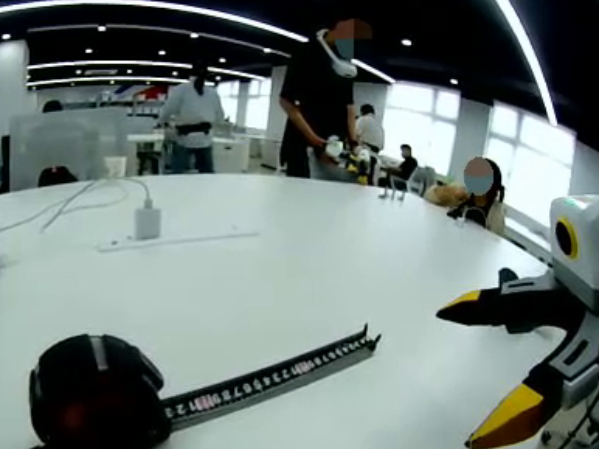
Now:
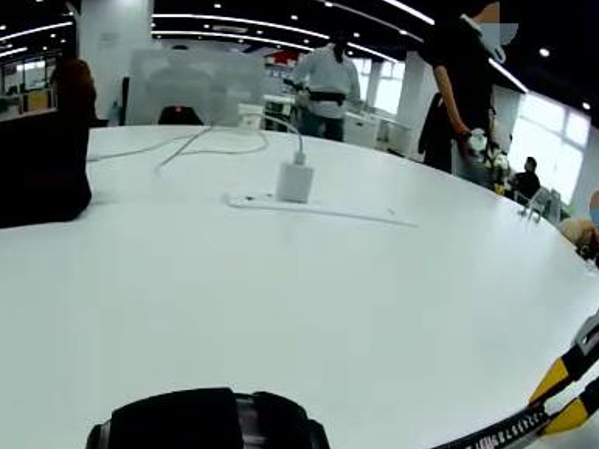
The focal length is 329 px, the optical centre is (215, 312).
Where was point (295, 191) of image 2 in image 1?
[148, 230]
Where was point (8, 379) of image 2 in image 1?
out of view
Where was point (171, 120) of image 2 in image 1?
[49, 181]
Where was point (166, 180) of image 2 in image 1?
[50, 239]
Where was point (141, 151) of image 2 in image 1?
[30, 219]
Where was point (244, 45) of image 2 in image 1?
[115, 86]
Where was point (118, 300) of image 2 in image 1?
[29, 331]
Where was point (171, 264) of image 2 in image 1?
[61, 302]
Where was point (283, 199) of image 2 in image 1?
[140, 238]
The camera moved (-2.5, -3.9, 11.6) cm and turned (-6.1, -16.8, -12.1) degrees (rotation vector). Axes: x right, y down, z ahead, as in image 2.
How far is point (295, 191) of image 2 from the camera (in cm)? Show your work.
In image 1: (148, 230)
Lens distortion: too large to triangulate
Depth by eye ~ 40.9 cm
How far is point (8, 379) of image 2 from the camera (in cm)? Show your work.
In image 1: out of view, so can't triangulate
Depth by eye ~ 18.2 cm
